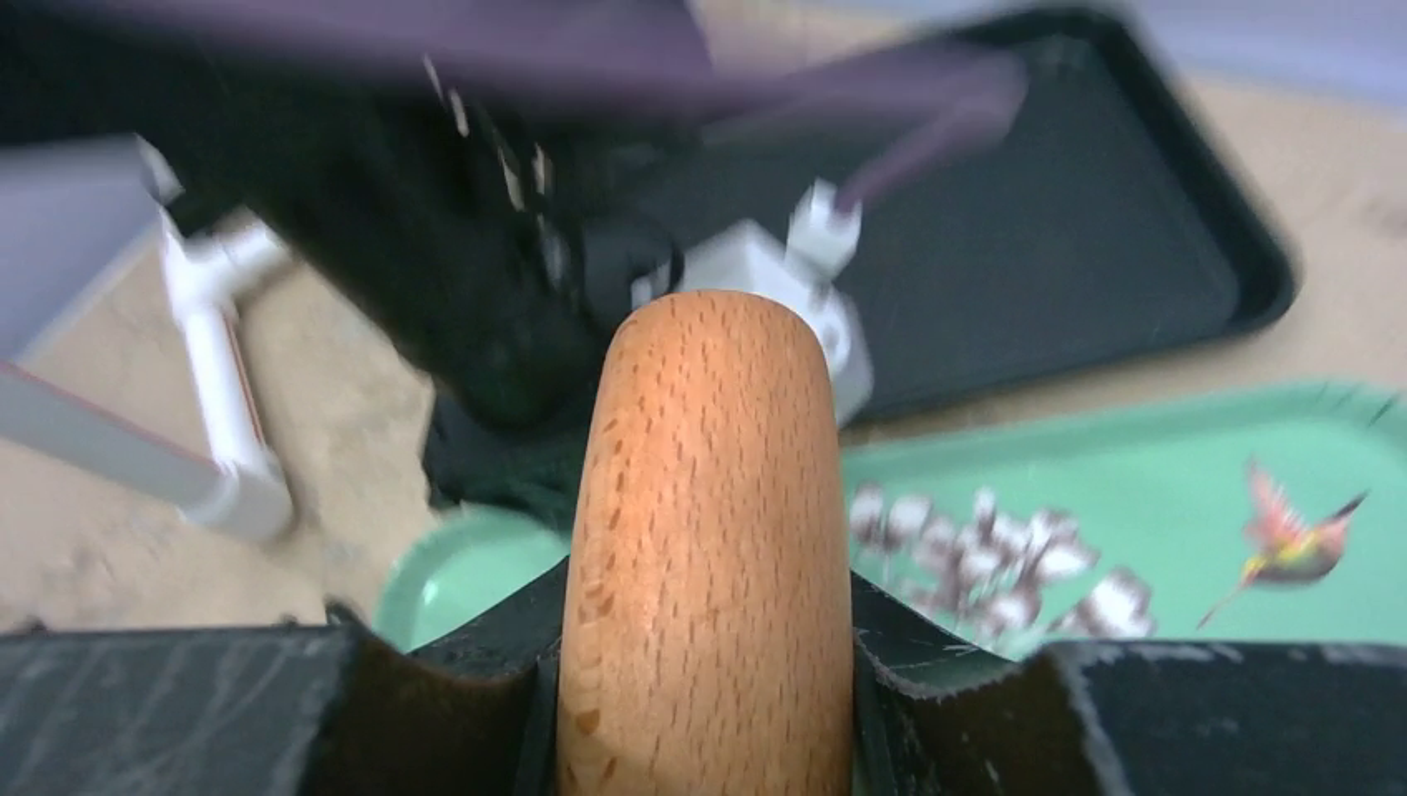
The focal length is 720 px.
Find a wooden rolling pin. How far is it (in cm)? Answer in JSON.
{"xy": [705, 708], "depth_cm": 6.8}
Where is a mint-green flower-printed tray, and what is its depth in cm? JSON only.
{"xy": [1188, 518], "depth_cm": 28.7}
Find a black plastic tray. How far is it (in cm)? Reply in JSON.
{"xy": [1077, 252], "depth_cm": 35.5}
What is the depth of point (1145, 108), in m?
0.38
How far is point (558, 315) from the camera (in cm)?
22.4
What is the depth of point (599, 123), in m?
0.18
